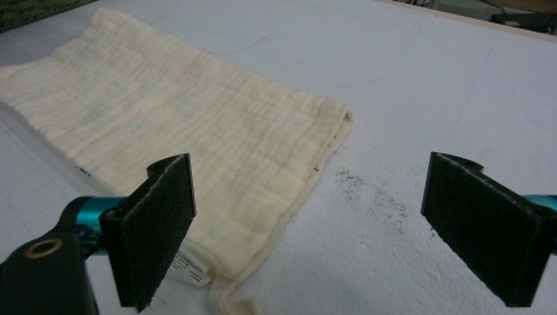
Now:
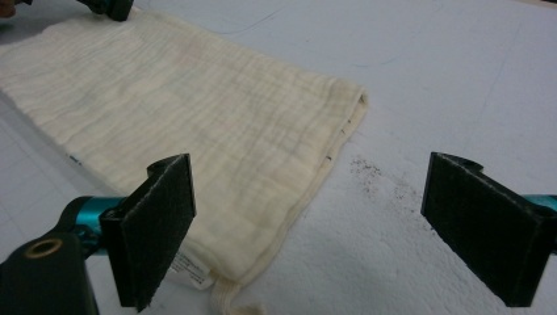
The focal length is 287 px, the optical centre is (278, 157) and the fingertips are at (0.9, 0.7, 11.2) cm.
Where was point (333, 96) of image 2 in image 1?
[321, 114]
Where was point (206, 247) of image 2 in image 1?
[205, 248]
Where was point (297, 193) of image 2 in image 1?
[287, 201]
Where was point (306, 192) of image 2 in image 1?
[296, 200]
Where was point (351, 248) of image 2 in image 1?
[334, 249]
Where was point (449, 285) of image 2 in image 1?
[420, 281]
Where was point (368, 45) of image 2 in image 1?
[354, 67]
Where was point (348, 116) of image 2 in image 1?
[334, 132]
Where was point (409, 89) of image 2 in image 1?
[390, 108]
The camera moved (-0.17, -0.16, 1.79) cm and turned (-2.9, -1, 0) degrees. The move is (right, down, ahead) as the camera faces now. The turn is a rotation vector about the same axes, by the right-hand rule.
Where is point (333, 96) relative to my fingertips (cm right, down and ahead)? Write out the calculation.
In image 1: (321, 114)
Lens distortion: small
Without the rotation = (321, 114) rotated by (2.9, 1, 0) degrees = (327, 99)
Disparity in x = 327 - 333 = -6 px, too small to triangulate
Estimated depth: about 19.8 cm
Right of the camera = (x - centre x) * depth / focal length = (333 - 278) * 19.8 / 287 = 3.8 cm
Down from the camera = (y - centre y) * depth / focal length = (96 - 157) * 19.8 / 287 = -4.2 cm
Offset = (right, down, depth) - fingertips = (3.8, -4.2, 19.8) - (0.9, 0.7, 11.2) = (2.9, -4.9, 8.6) cm
Between the fingers? no
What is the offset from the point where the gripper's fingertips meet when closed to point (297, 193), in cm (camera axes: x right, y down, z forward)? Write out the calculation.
In image 1: (287, 201)
Lens distortion: small
Without the rotation = (287, 201) rotated by (2.9, 1, 0) degrees = (292, 186)
Disparity in y = 186 - 193 = -7 px, too small to triangulate
Estimated depth: about 15.3 cm
Right of the camera = (x - centre x) * depth / focal length = (297 - 278) * 15.3 / 287 = 1.0 cm
Down from the camera = (y - centre y) * depth / focal length = (193 - 157) * 15.3 / 287 = 1.9 cm
Offset = (right, down, depth) - fingertips = (1.0, 1.9, 15.3) - (0.9, 0.7, 11.2) = (0.1, 1.2, 4.1) cm
Between the fingers? no
